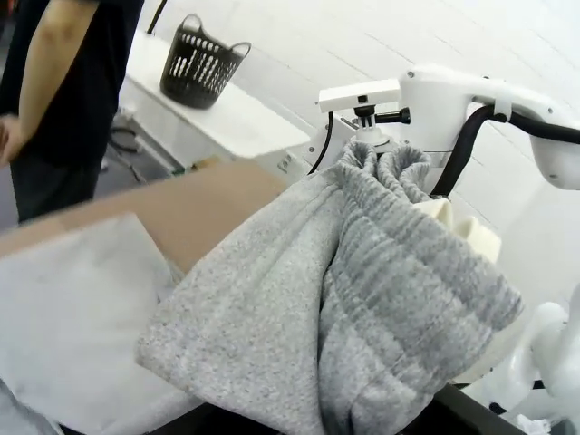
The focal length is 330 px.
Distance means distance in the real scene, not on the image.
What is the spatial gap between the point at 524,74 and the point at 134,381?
1.856 metres

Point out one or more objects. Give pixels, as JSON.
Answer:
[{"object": "gathered waistband", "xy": [424, 236]}]

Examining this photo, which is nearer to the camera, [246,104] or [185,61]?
[185,61]

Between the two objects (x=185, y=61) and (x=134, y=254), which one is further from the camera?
(x=185, y=61)

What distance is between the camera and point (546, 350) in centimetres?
47.5

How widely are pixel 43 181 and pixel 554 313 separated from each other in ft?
3.685

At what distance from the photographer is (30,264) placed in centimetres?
29.5

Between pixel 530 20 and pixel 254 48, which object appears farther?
pixel 254 48

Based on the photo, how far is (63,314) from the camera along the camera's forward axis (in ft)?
0.928

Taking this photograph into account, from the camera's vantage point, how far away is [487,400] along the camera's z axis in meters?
0.549

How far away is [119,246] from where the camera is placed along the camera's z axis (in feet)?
1.302

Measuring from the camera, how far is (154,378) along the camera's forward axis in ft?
0.967

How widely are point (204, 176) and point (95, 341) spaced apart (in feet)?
1.377

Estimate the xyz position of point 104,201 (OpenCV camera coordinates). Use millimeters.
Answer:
(-277, -31, 441)

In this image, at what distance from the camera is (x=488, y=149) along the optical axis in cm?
140.6

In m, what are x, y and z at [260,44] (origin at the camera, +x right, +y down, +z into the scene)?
(-0.157, -0.987, 1.643)

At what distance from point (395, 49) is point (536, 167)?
93.3 centimetres

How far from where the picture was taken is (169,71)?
0.844 meters
